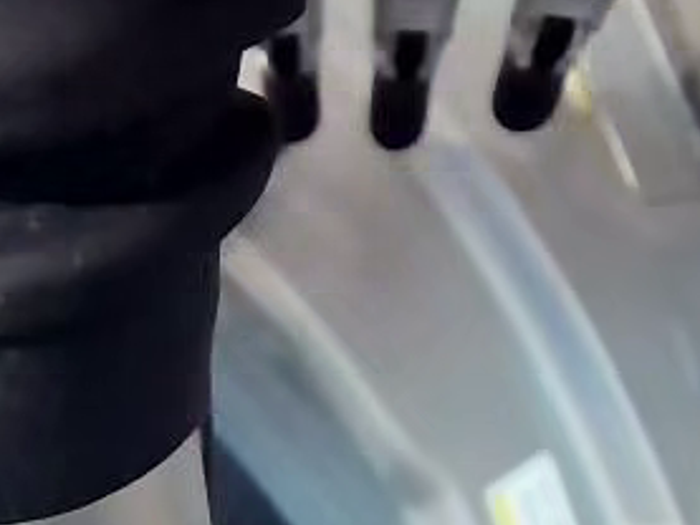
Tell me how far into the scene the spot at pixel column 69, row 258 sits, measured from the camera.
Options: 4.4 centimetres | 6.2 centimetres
6.2 centimetres

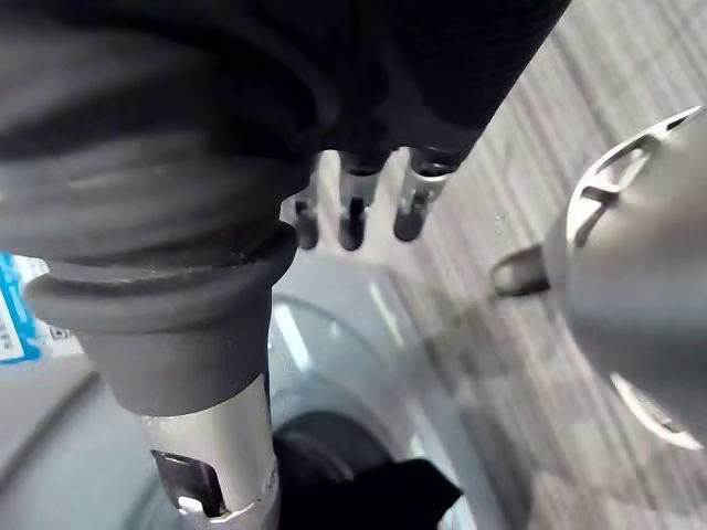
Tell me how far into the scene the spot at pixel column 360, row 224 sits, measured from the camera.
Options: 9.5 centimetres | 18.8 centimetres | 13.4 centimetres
18.8 centimetres

